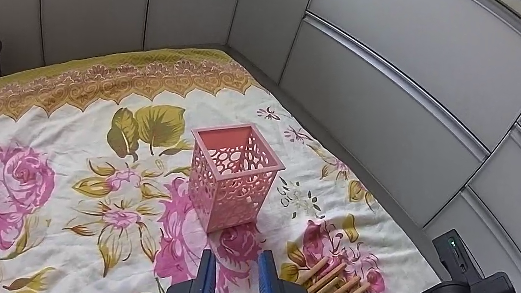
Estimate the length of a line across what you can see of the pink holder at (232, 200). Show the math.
True size ≈ 11.8 cm
Edges: (231, 126), (241, 223)
Size in pixels = √((241 − 231)² + (223 − 126)²) = 98 px
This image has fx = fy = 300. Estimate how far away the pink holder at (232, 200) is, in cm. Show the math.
Depth = focal length × true size ÷ size in pixels = 300 × 11.8 ÷ 98 = 36.1 cm
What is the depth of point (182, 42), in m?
1.189
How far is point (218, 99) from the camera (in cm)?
55.5
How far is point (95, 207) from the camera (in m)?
0.340
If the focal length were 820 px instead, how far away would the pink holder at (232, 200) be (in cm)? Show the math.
Depth = focal length × true size ÷ size in pixels = 820 × 11.8 ÷ 98 = 98.7 cm
